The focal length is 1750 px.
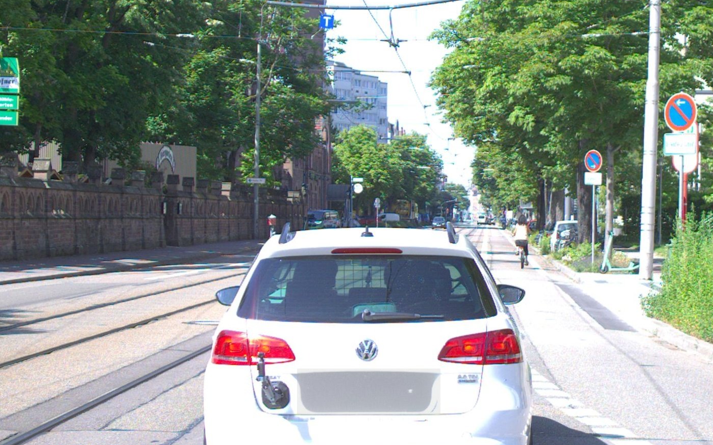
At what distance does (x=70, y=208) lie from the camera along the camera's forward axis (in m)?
52.1

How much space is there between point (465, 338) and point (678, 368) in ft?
34.0

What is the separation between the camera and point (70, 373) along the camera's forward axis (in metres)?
16.4

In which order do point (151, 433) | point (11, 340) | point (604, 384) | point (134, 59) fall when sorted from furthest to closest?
point (134, 59), point (11, 340), point (604, 384), point (151, 433)

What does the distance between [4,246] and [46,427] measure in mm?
33109

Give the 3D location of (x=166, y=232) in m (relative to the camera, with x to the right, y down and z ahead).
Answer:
(-7.19, 0.37, 66.44)

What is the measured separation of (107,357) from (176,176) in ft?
167

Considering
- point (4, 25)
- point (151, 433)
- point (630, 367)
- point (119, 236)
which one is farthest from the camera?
point (119, 236)

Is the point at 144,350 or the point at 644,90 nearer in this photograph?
the point at 144,350

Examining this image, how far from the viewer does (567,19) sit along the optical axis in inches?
1952

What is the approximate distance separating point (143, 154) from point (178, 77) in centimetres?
919

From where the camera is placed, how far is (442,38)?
2408 inches

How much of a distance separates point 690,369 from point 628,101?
31.9 meters

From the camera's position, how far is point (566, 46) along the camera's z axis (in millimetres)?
49670

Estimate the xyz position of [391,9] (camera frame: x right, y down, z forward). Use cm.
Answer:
(83, -500, 4131)

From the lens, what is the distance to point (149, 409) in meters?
13.7

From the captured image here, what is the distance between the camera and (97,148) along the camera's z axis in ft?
222

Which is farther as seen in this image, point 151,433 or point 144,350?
point 144,350

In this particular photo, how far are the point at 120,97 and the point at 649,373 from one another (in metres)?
51.1

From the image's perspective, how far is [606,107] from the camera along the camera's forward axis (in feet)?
164

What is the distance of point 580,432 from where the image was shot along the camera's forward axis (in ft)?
40.8

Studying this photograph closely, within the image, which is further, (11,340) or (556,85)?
(556,85)

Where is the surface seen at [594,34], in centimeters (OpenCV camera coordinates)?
(667, -522, 4882)
